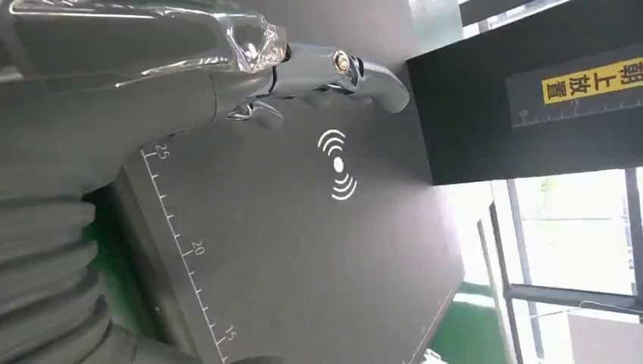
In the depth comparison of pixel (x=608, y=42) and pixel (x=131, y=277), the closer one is pixel (x=131, y=277).
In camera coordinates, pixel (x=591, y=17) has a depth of 0.23 meters.
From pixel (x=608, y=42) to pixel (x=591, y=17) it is 0.02 meters.
